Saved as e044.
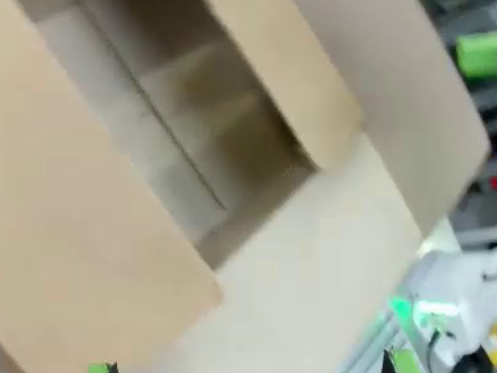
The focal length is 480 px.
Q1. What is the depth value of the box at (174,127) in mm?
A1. 439 millimetres.

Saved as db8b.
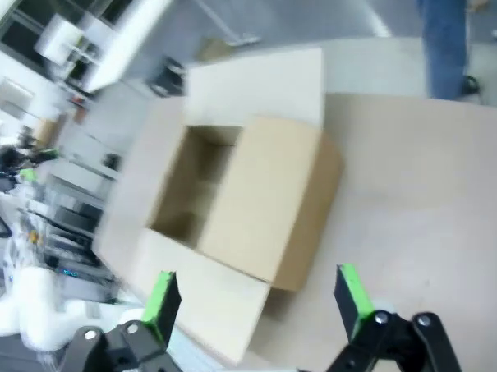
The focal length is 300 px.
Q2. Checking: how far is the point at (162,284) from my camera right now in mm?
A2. 122 millimetres.

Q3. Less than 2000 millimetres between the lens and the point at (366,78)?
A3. Yes.

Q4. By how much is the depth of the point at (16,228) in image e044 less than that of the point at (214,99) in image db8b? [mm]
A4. 363 millimetres.

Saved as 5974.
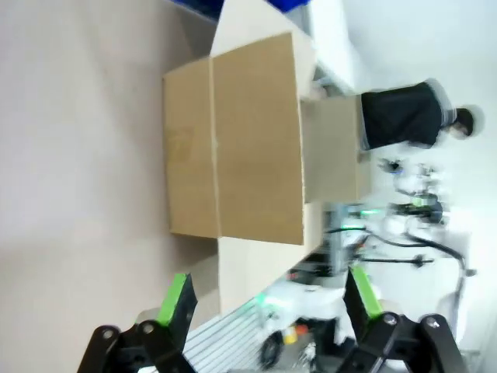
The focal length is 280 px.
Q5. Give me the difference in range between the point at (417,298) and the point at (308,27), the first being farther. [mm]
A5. 1650 millimetres.

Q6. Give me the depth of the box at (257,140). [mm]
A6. 314 millimetres.

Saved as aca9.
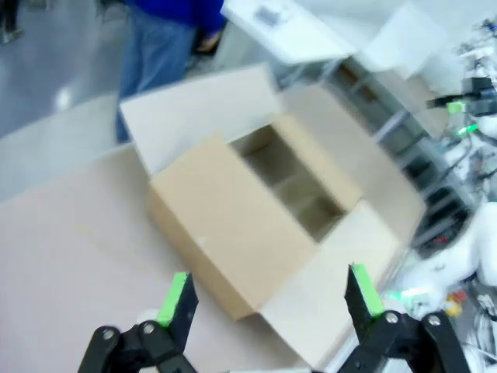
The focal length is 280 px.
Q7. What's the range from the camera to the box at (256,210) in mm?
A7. 395 millimetres.

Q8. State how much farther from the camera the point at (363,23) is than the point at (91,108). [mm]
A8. 780 millimetres.

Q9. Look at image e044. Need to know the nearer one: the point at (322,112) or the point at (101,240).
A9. The point at (101,240).

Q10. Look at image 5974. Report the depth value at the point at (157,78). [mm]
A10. 398 millimetres.

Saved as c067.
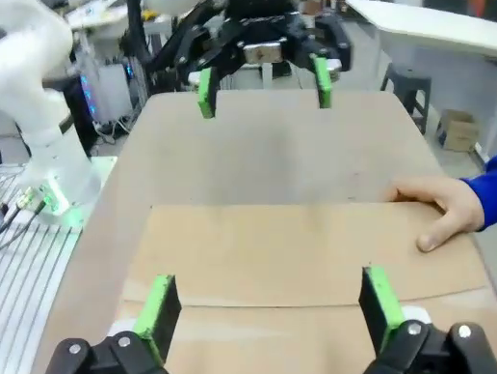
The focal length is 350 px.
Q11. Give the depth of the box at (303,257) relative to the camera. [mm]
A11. 310 millimetres.

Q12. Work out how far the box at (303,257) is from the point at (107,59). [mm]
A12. 2141 millimetres.

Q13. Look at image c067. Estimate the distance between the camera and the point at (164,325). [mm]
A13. 119 millimetres.

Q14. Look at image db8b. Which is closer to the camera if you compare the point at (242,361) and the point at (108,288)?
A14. The point at (242,361).

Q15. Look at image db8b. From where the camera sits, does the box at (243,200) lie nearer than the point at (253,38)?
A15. Yes.

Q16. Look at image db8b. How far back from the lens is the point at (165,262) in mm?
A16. 544 millimetres.

